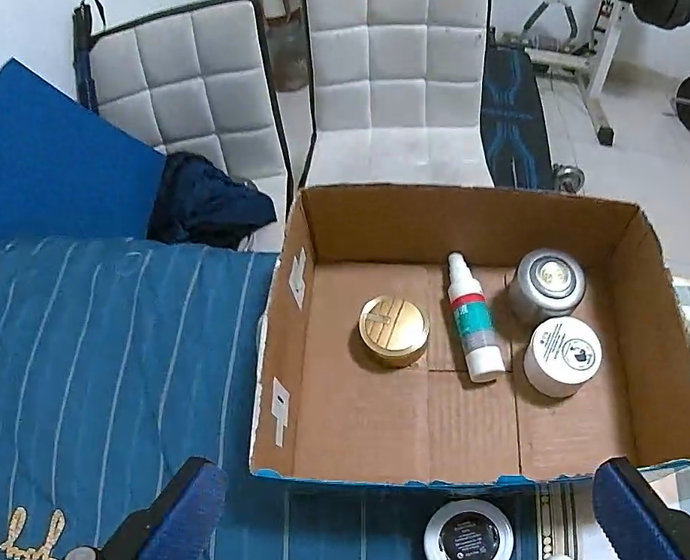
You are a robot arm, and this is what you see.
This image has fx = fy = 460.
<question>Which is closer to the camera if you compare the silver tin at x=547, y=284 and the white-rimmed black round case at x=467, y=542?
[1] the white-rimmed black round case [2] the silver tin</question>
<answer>1</answer>
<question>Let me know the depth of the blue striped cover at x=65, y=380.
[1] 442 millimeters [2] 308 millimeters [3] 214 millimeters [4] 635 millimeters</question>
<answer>1</answer>
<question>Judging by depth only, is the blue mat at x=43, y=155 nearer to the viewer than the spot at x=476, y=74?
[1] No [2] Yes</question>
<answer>2</answer>
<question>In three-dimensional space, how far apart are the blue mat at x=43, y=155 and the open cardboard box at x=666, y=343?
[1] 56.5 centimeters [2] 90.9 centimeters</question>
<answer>2</answer>
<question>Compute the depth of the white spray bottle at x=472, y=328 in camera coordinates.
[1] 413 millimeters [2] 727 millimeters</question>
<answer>1</answer>
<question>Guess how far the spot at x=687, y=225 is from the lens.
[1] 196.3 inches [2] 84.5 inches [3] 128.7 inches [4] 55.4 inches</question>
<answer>4</answer>
